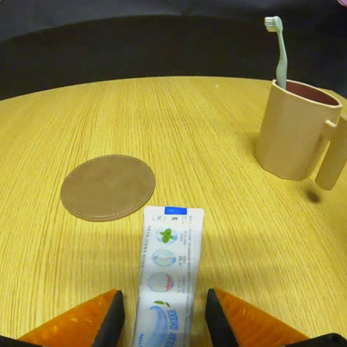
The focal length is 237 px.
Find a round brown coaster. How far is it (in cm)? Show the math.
Position in the image: (108, 187)
Edge pixels: (60, 197), (156, 178)
Apparent span = sqrt((156 - 60)^2 + (197 - 178)^2) = 98 px
Real span ≈ 9.6 cm
Distance = focal length * real span / apparent span = 237 * 9.6 / 98 = 23.2 cm
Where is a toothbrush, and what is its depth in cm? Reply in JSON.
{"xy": [282, 72], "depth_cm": 17.7}
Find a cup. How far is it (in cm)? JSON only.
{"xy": [293, 139], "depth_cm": 19.2}
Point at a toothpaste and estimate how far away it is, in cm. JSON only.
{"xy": [167, 299], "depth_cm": 13.2}
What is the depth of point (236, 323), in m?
0.100
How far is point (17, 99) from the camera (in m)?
0.430
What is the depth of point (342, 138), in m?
0.151
